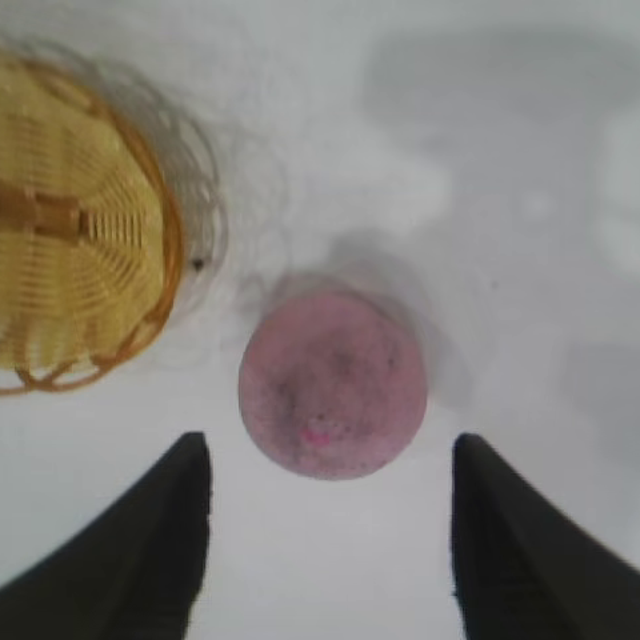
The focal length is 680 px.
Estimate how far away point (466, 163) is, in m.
0.221
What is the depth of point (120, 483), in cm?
28.1
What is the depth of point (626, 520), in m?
0.238
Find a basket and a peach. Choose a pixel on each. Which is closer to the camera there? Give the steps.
Basket: at (23, 254), depth ≈ 25.1 cm
Peach: at (331, 386), depth ≈ 20.4 cm
Compare the depths: 20.4 < 25.1
Closer: peach
